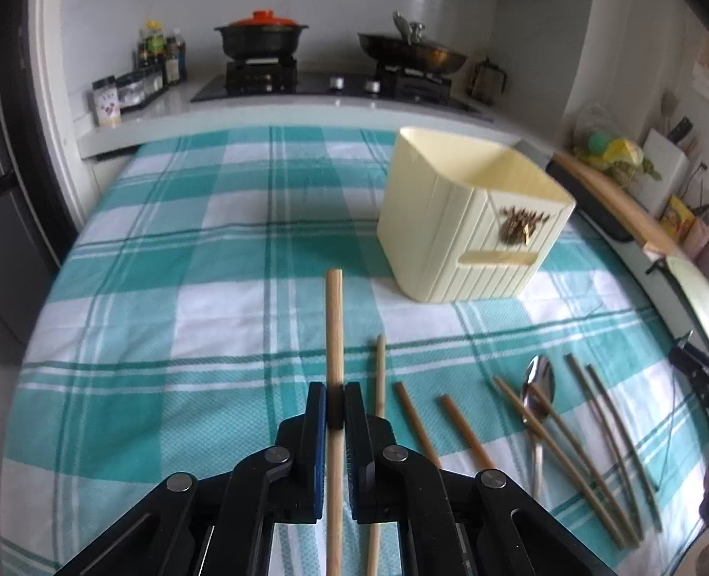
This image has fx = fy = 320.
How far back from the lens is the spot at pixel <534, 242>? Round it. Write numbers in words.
twenty-six centimetres
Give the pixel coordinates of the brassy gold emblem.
<522, 223>
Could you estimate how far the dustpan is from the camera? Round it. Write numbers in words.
not visible
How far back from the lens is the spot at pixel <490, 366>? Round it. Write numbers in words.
twenty-six centimetres
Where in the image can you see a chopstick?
<334, 331>
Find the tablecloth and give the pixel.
<211, 259>
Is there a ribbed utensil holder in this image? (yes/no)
yes
